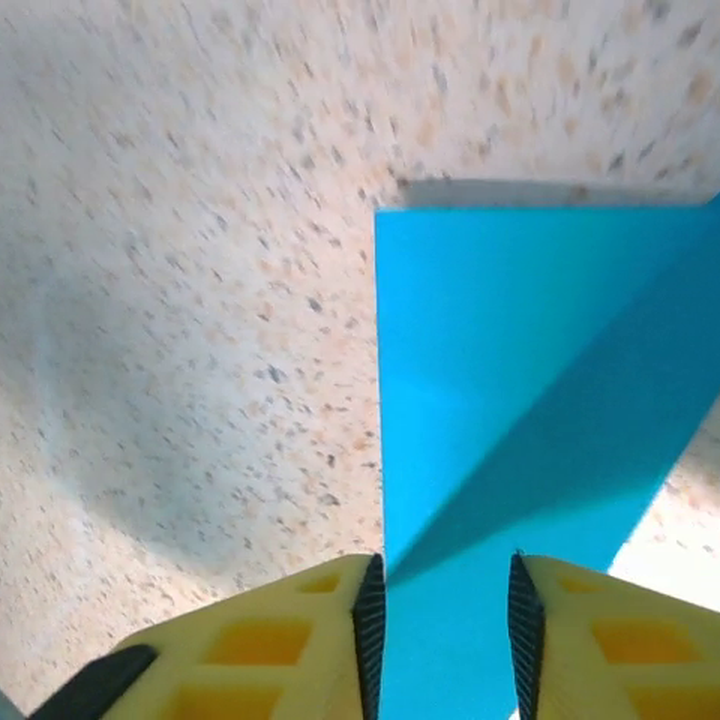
1. Which way is the paper plane at (527,345) from the gripper, left or right?
right
2. Forward gap along the tool axis between gripper tips and the paper plane at (527,345) in centimeters?
around 4.1 cm
3. How far is the paper plane at (527,345) displaced vertically from the end effector's aim, in the end effector frame in centimeters?
up: 2.3 cm
